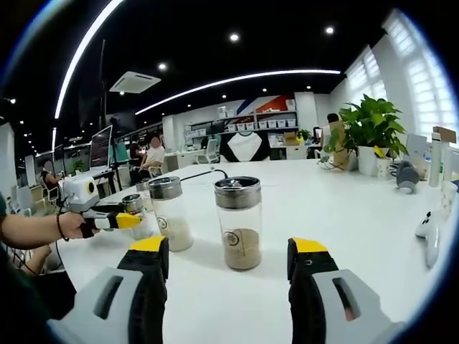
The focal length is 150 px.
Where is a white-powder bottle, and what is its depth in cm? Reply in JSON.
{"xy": [171, 213], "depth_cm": 21.2}
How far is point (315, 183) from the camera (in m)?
0.482
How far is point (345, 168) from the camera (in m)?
0.587
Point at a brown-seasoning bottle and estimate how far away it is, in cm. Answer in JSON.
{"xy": [239, 223], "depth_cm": 15.9}
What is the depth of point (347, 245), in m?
0.165
